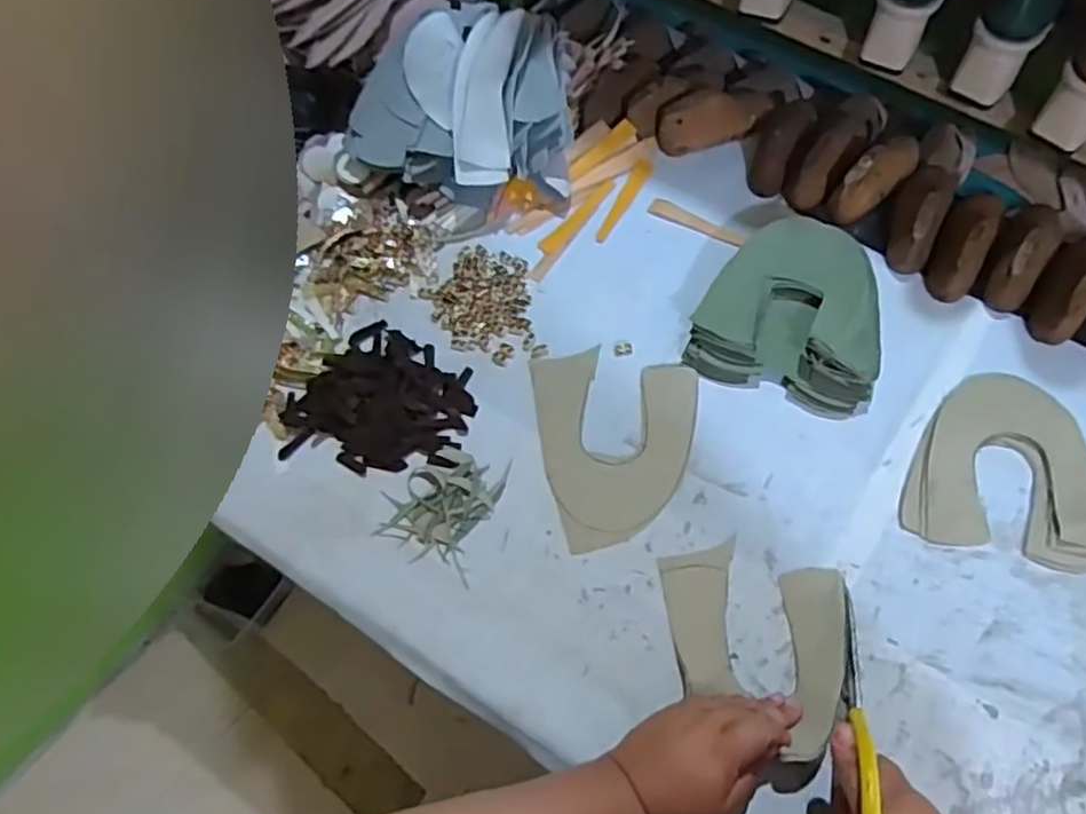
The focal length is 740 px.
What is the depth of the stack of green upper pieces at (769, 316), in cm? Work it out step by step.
Endpoints: (691, 315), (878, 374)
Actual size ≈ 18.8 cm
Size in pixels = sqrt((878 - 691)^2 + (374 - 315)^2) = 196 px
Depth = focal length * actual size / size in pixels = 740 * 18.8 / 196 = 71.0 cm
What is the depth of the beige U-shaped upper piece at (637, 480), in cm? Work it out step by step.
Endpoints: (594, 347), (594, 551)
Actual size ≈ 18.8 cm
Size in pixels = 551 - 347 = 204 px
Depth = focal length * actual size / size in pixels = 740 * 18.8 / 204 = 68.2 cm
